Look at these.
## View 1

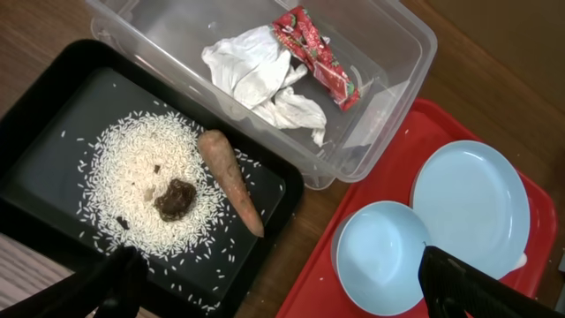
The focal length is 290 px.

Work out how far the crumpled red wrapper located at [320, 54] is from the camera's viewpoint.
33.9cm
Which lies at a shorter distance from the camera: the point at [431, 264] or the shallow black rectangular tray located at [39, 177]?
the point at [431, 264]
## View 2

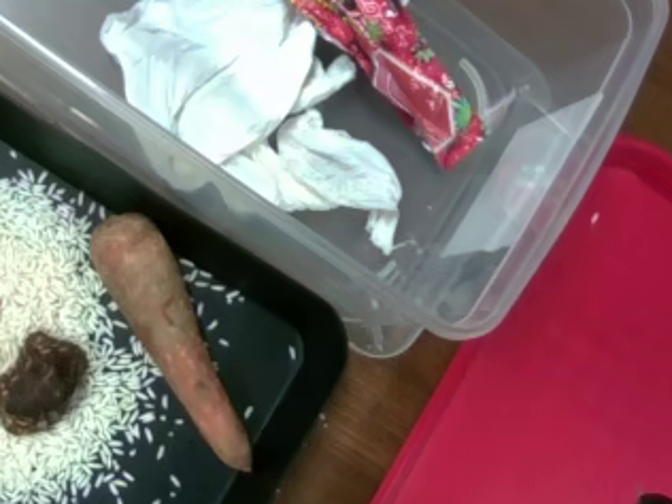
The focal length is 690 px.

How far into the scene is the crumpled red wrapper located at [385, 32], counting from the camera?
34.7cm
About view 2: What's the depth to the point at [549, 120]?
34.0cm
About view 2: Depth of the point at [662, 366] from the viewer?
39.0cm
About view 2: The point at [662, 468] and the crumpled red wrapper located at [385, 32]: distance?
27.5cm
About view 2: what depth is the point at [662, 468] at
37.9cm
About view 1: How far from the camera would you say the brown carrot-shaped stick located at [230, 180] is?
29.7cm
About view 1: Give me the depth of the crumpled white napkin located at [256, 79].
32.7cm
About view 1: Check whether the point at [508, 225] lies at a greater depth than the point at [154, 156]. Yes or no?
yes
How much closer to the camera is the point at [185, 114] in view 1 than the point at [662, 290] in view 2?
8.0cm
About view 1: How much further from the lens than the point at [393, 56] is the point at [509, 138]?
9.1cm
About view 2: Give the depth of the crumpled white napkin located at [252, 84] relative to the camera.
32.9cm
